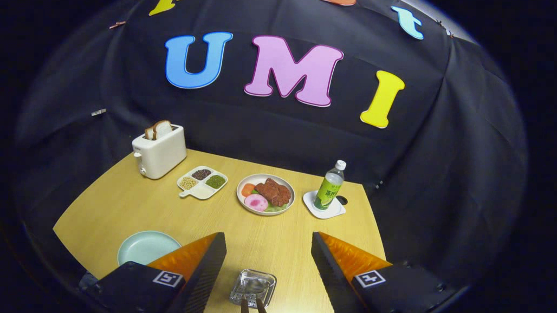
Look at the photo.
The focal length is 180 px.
Compute the depth of point column 206, row 220 in camera coordinates. Measure in cm. 46.5
Check: point column 288, row 149 nearer than 100 cm to camera? (Y/N) Y
Between point column 205, row 221 and point column 150, row 186, what's closest to the camera? point column 205, row 221
